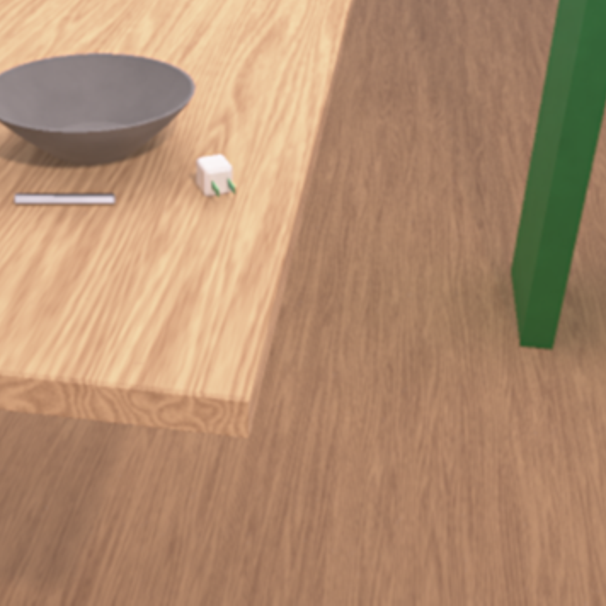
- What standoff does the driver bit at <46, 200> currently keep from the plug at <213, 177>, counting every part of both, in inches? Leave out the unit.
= 2.6
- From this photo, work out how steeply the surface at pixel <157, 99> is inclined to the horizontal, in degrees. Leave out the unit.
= 44
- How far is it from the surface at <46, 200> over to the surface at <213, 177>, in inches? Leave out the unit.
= 4.9
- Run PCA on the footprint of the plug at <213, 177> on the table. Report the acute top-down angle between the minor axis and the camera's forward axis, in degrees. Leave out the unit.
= 67
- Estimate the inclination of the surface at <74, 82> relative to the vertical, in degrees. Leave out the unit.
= 44
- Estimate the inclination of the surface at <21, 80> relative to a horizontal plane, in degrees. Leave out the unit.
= 51
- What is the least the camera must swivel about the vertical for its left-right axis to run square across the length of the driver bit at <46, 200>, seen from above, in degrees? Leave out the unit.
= 85
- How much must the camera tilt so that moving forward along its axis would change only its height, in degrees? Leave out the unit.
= 56
